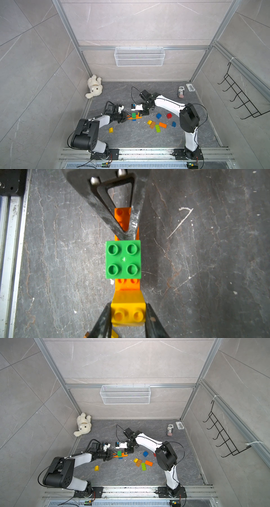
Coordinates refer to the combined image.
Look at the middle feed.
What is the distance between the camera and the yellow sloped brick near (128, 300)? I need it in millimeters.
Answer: 85 mm
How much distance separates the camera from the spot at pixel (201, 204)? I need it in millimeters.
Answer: 173 mm
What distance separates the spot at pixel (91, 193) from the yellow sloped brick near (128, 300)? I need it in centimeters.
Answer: 9.2 cm
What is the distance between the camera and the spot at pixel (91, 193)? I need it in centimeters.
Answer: 8.0 cm
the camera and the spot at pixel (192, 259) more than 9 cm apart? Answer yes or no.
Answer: yes
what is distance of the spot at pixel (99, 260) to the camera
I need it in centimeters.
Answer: 18.2 cm
